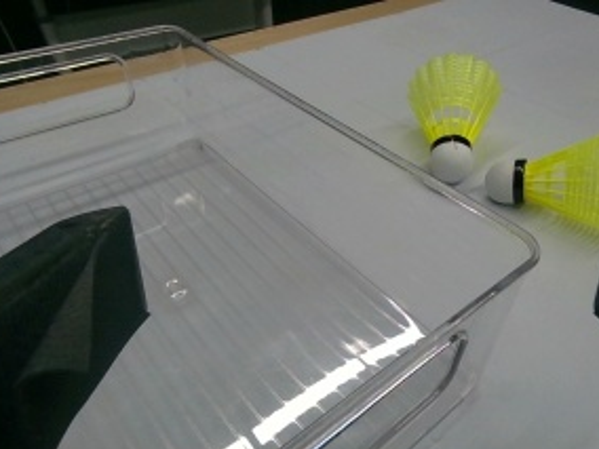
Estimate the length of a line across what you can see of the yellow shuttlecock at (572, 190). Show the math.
Actual size ≈ 4.5 cm
Edges: (559, 149), (584, 226)
Apparent size = sqrt((584 - 559)^2 + (226 - 149)^2) = 81 px
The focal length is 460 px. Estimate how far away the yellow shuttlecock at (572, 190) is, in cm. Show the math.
Distance = focal length * actual size / apparent size = 460 * 4.5 / 81 = 25.6 cm
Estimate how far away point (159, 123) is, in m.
0.31
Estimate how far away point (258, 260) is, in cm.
24.0
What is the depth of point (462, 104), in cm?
29.6
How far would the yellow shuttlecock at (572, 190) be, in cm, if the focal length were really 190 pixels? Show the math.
Distance = focal length * actual size / apparent size = 190 * 4.5 / 81 = 10.6 cm
